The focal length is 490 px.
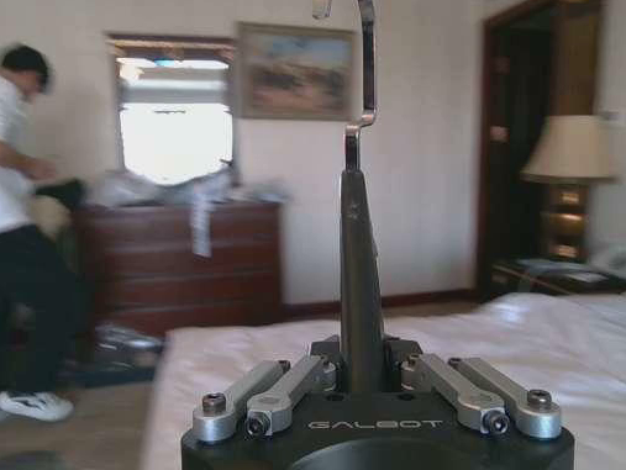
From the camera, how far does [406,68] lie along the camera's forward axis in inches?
138.45

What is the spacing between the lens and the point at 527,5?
3.021 metres

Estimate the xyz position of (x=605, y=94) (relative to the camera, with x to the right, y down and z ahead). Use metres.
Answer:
(1.526, -0.735, 2.461)

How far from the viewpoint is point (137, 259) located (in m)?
2.818

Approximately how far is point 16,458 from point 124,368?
71.9 centimetres

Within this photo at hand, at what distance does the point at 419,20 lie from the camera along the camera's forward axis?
3484 millimetres

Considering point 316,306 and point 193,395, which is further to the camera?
point 316,306

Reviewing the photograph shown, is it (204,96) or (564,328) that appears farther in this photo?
(204,96)

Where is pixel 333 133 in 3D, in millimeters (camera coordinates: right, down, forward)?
(152, -720, 3465)

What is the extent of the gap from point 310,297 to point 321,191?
78.3cm

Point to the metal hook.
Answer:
(369, 61)

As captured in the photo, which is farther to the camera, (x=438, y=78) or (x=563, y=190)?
(x=438, y=78)

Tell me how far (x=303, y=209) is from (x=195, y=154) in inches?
32.34

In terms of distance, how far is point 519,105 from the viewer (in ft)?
11.631

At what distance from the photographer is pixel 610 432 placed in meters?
0.904

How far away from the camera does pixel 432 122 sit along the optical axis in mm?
3622

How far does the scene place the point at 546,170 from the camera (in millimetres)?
2387

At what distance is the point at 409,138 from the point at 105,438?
2.712m
